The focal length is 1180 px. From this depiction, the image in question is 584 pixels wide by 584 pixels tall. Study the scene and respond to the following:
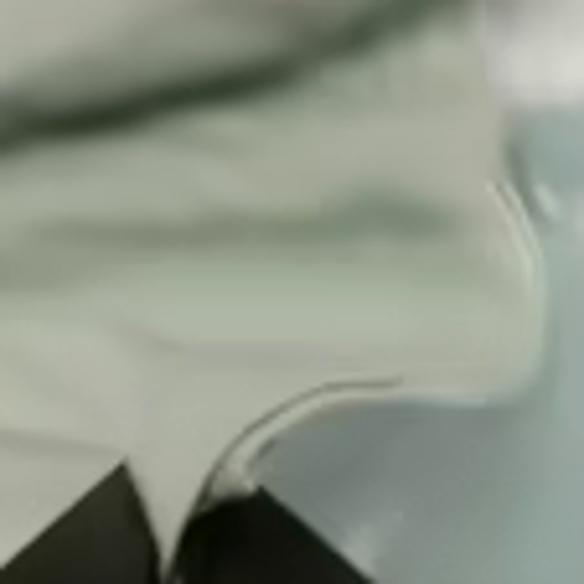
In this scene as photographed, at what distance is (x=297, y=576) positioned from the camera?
14.3 cm

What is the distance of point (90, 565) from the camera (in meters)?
0.142

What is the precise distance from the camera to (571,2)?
0.215 m

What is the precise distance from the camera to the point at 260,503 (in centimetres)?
16.7

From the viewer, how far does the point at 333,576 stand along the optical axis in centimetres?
14.4

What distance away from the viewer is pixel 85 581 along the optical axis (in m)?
0.137
